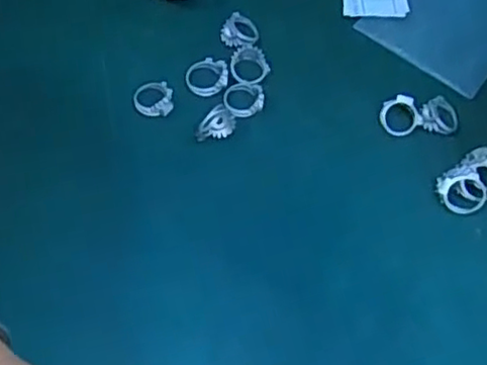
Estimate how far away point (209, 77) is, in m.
0.357
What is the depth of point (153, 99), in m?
0.351
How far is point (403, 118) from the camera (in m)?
0.346
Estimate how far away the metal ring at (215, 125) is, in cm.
34.7
